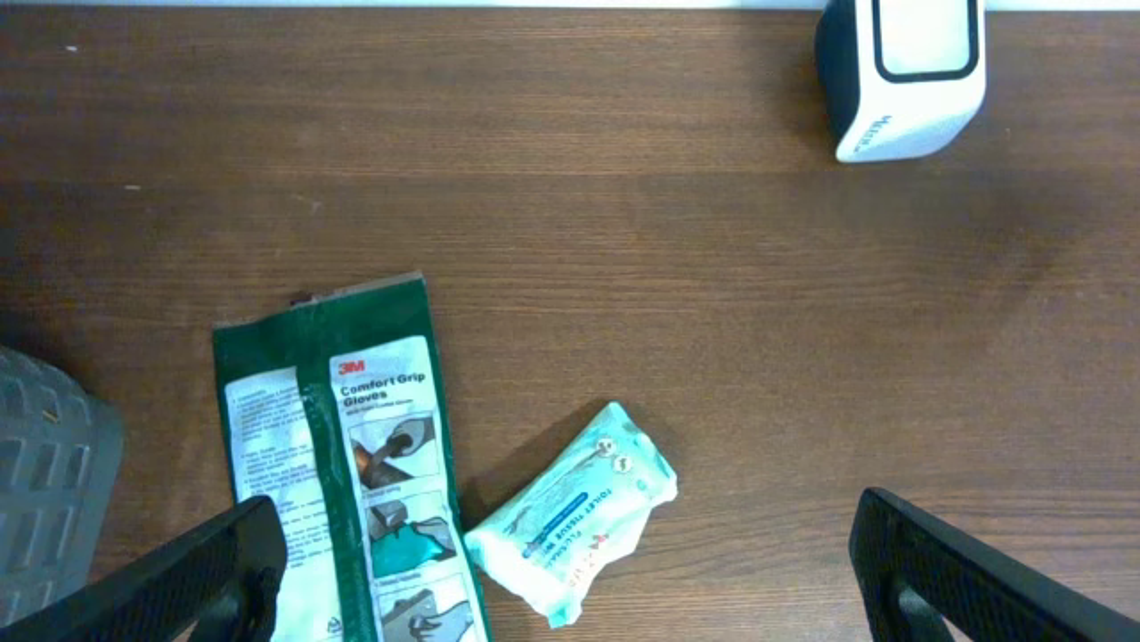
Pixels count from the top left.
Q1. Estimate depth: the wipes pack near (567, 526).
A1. 319 millimeters.

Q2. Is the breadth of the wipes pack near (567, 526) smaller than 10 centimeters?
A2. Yes.

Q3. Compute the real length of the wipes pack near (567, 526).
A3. 115 millimeters.

